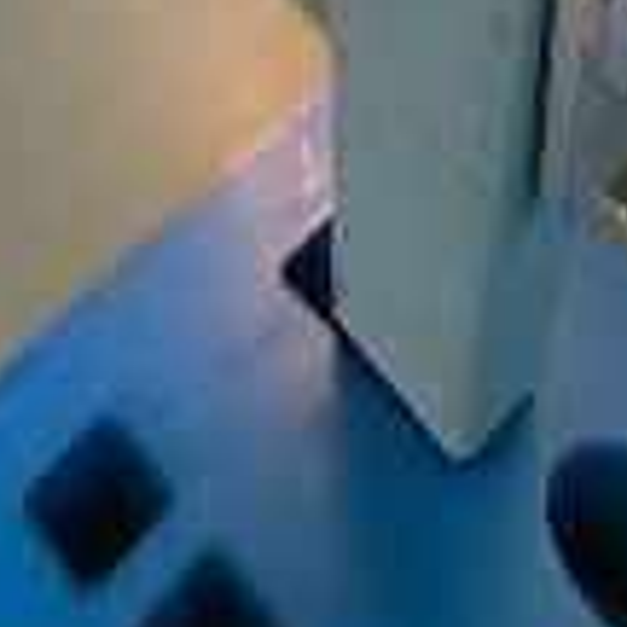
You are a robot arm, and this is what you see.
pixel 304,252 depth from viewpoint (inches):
8.4
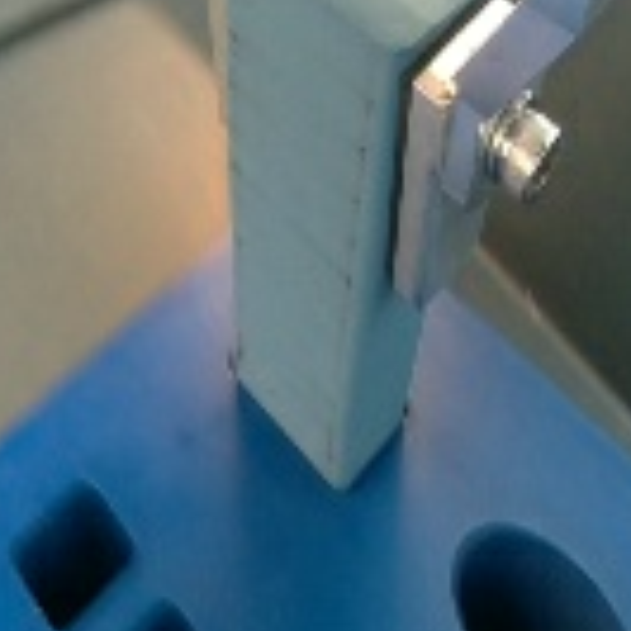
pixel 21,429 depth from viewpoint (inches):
7.3
